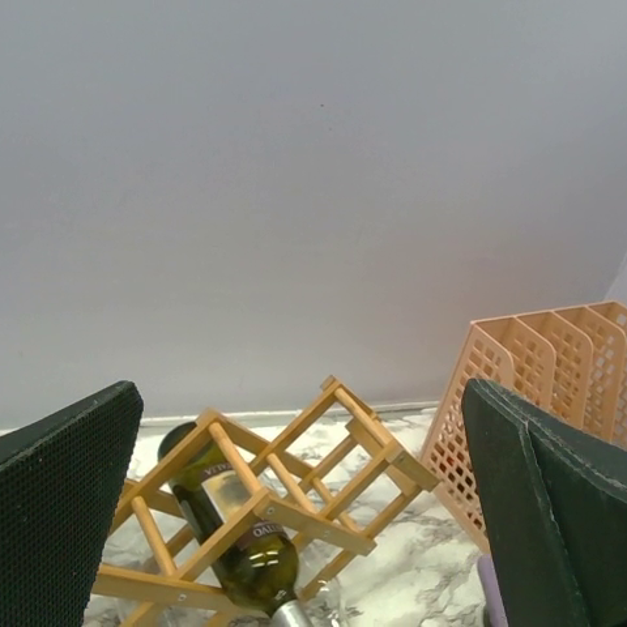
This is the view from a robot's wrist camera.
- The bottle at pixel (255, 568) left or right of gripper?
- Left.
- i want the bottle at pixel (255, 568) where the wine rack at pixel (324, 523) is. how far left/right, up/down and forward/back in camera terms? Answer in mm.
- Right 61 mm; up 21 mm; forward 54 mm.
